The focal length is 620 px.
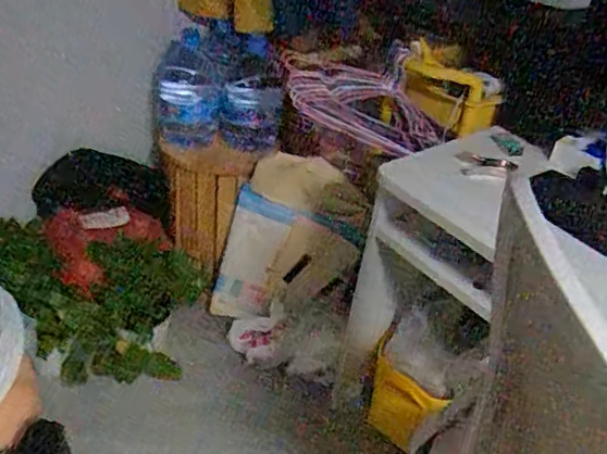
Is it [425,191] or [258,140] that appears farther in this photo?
[258,140]

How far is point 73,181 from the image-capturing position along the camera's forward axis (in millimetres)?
1755

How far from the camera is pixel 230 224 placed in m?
1.80

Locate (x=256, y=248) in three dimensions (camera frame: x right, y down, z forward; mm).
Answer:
(-136, 61, 1782)

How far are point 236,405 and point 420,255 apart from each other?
699 millimetres

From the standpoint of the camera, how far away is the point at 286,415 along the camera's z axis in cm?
159.9

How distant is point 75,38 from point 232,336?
3.072 feet

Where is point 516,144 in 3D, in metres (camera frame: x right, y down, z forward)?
(0.451, -0.174, 1.311)

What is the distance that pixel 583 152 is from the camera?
1.26 metres

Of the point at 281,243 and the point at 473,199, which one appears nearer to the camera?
the point at 473,199

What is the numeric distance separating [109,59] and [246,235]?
2.011 feet

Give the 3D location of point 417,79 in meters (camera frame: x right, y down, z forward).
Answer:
(0.257, -0.333, 1.397)

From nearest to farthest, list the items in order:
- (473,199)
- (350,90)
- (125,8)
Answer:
(473,199)
(350,90)
(125,8)

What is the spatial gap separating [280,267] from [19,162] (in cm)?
79.0

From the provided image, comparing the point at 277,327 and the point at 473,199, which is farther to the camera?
the point at 277,327

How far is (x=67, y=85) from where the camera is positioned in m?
1.74

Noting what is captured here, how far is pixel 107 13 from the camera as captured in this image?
1678 millimetres

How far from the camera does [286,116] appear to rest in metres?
1.63

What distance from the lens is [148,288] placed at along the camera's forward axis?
69.17 inches

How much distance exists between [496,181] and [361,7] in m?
0.52

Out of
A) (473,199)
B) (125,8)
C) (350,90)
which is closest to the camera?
(473,199)

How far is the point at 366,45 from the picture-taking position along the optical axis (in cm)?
144.3

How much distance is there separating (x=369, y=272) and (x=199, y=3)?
0.85m
